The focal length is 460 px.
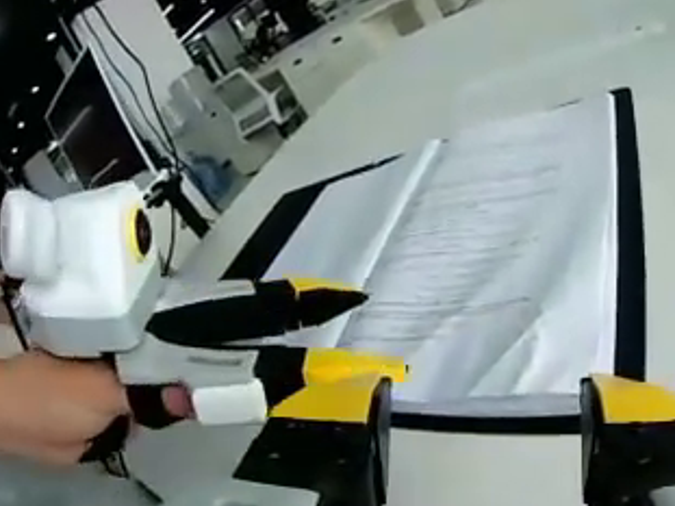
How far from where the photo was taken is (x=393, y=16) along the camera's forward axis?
279.9 cm

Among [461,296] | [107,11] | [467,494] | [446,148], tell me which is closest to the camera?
[467,494]

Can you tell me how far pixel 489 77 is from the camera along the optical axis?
1.807ft

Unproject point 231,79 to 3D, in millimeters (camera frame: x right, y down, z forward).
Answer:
(-868, -1258, 3268)

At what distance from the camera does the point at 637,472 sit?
0.061 meters

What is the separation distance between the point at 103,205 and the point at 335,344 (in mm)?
187

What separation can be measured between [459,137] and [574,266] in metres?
0.238

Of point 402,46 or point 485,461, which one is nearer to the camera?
point 485,461

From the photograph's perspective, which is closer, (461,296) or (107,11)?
(461,296)

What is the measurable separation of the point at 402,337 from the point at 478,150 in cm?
19.9

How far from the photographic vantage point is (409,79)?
2.511 ft

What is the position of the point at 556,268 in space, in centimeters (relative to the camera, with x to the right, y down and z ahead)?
(12.0, 1.1, 23.4)

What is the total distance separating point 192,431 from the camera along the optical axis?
1.211 ft

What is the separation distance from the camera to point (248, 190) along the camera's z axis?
83.1 centimetres

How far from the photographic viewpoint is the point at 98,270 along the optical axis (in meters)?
0.181

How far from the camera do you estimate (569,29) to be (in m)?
0.522

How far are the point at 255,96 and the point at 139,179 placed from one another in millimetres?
2756

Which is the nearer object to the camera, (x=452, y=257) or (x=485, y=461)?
(x=485, y=461)

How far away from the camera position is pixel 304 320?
26.1cm

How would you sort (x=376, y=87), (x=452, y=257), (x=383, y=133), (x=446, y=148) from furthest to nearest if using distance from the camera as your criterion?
(x=376, y=87), (x=383, y=133), (x=446, y=148), (x=452, y=257)

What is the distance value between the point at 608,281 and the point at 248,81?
3.332 metres

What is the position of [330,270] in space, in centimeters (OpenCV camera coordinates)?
(-0.6, 1.5, 40.7)

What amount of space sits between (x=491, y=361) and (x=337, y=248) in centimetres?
23.3
